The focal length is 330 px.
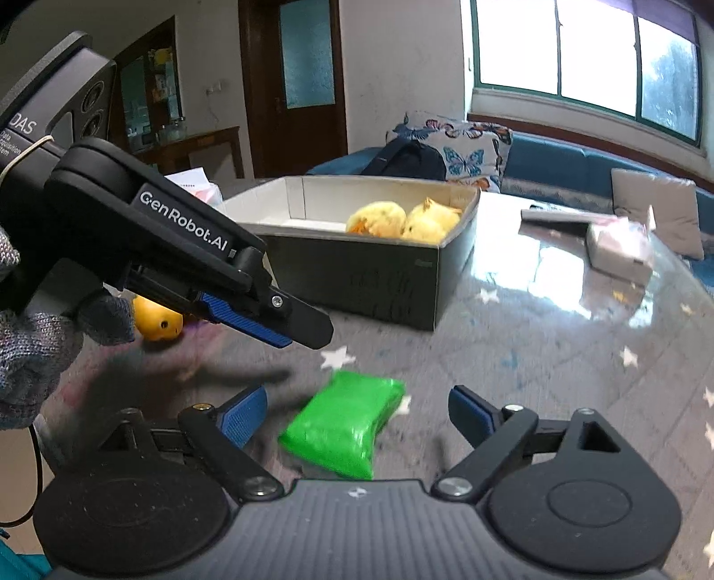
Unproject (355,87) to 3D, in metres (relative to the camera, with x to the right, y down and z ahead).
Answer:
(-0.007, -1.430, 1.798)

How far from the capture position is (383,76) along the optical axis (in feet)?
5.583

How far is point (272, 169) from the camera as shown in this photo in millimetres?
2520

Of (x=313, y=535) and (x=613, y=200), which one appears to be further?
(x=613, y=200)

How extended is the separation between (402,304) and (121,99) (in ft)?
15.835

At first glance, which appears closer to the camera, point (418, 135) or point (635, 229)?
point (635, 229)

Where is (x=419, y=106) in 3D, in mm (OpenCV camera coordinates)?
(387, -1238, 1738)

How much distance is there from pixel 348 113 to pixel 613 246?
205.7cm

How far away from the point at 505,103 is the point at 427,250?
2.443 meters

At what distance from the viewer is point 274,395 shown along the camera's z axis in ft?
0.681

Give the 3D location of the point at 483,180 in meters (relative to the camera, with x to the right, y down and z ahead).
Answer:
(0.614, -0.625, 1.447)

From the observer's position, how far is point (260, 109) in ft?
7.200

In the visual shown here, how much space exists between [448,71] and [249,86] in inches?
57.89

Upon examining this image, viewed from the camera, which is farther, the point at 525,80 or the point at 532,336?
the point at 525,80

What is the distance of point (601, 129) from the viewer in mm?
1631

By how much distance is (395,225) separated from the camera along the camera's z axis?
313mm

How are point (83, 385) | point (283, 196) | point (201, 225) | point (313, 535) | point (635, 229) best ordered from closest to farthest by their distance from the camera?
1. point (313, 535)
2. point (201, 225)
3. point (83, 385)
4. point (635, 229)
5. point (283, 196)

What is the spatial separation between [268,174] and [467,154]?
5.528 ft

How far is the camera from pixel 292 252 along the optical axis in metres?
0.260

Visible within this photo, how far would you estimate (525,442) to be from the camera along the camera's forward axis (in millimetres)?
77

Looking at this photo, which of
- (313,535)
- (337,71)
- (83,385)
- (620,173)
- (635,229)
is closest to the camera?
(313,535)

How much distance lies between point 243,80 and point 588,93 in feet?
8.760

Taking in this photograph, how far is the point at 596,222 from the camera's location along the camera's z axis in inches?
14.51
